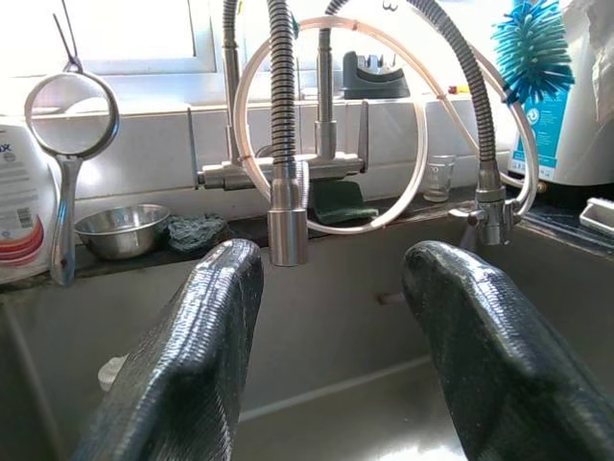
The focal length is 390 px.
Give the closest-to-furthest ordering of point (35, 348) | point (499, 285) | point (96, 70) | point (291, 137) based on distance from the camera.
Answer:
point (499, 285), point (291, 137), point (35, 348), point (96, 70)

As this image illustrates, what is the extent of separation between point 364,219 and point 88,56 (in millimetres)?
364

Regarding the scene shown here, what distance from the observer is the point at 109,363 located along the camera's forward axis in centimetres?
33.0

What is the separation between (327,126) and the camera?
0.410 meters

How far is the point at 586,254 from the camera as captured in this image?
0.372 meters

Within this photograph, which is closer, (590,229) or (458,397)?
(458,397)

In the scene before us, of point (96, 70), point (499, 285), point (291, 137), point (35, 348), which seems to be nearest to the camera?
point (499, 285)

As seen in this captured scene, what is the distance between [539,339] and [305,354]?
1.464 feet

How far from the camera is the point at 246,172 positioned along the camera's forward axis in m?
0.385

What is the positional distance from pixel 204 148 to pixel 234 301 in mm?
362

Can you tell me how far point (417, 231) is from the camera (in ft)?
1.580

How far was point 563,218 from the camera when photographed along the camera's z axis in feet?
1.397

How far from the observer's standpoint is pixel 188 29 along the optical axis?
461mm

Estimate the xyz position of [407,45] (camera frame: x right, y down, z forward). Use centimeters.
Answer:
(10.0, -18.9, 39.0)

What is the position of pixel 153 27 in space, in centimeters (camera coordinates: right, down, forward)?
(-18.3, -23.9, 44.7)

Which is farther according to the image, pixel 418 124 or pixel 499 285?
pixel 418 124

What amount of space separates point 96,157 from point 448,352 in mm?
392

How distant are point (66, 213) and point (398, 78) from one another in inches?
16.06

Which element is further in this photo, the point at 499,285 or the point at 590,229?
the point at 590,229

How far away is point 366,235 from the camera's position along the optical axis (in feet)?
1.492

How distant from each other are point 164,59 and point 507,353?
1.651ft

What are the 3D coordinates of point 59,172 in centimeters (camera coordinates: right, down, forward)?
(-22.9, -5.4, 34.9)

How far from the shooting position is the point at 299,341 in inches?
18.55
